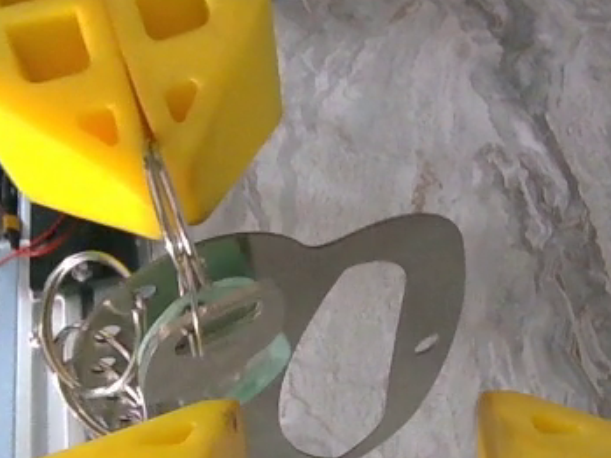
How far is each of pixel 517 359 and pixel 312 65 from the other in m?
0.311

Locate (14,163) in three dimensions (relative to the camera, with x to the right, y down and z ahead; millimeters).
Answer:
(-45, -10, 110)

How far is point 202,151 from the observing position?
102mm

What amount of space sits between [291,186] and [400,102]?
5.08 inches

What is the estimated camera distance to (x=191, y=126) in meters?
0.101

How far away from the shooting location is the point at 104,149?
99 millimetres

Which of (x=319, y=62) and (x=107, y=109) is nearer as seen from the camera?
(x=107, y=109)

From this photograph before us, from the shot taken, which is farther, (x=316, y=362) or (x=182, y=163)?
(x=316, y=362)

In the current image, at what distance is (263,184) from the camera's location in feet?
1.737

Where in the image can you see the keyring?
(104, 350)

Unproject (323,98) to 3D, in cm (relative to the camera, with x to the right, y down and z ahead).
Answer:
(1.5, -11.3, 58.2)

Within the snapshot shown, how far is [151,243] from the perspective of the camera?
1.611ft

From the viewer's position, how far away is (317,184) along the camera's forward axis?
0.529 metres

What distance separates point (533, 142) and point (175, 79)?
497 mm

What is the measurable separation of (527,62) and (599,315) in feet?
0.847

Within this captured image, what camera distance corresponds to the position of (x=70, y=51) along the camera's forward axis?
106 mm

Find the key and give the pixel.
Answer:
[226,329]

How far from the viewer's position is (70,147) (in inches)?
3.87

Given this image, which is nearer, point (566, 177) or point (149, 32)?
point (149, 32)
